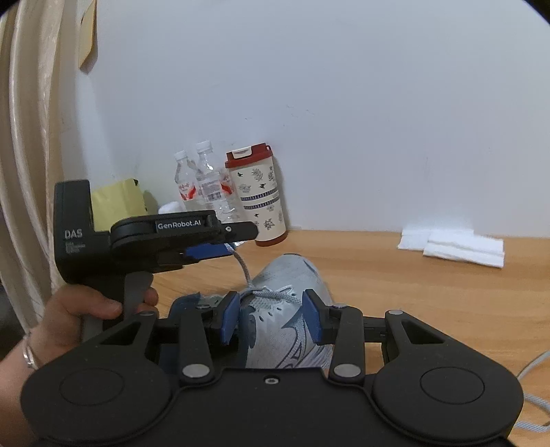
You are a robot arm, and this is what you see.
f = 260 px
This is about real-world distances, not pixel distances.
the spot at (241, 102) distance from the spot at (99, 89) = 78.8 cm
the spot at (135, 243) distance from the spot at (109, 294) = 5.8 cm
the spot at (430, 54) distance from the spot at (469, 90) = 7.1 cm
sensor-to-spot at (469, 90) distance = 22.3 cm
